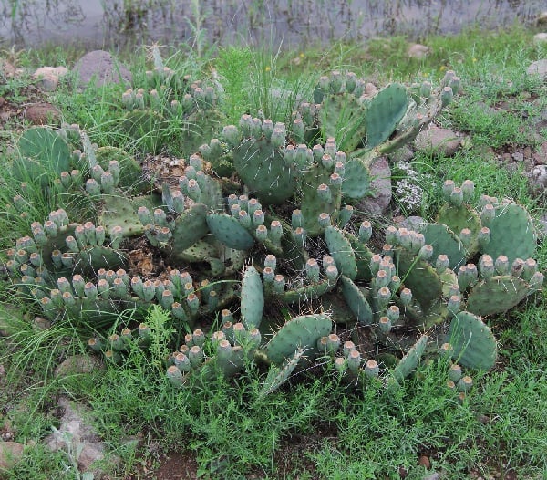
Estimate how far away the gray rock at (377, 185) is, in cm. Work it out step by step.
Edges: (386, 158), (369, 214)
Physical size ≈ 28.8 cm
Size in the image = √((386 − 369)² + (214 − 158)²) = 59 px
Focal length ≈ 740 px
Depth = focal length × physical size / size in the image = 740 × 28.8 / 59 = 361.2 cm
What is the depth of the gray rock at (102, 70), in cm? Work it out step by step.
Edges: (73, 73), (129, 70)
Physical size ≈ 37.6 cm
Size in the image = √((129 − 73)² + (73 − 70)²) = 56 px
Depth = focal length × physical size / size in the image = 740 × 37.6 / 56 = 496.9 cm
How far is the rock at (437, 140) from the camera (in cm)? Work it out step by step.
Edges: (417, 136), (460, 146)
Physical size ≈ 24.8 cm
Size in the image = √((460 − 417)² + (146 − 136)²) = 44 px
Depth = focal length × physical size / size in the image = 740 × 24.8 / 44 = 417.1 cm
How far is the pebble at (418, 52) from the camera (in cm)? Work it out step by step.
Edges: (407, 51), (429, 51)
Physical size ≈ 18.1 cm
Size in the image = 429 − 407 = 22 px
Depth = focal length × physical size / size in the image = 740 × 18.1 / 22 = 608.8 cm
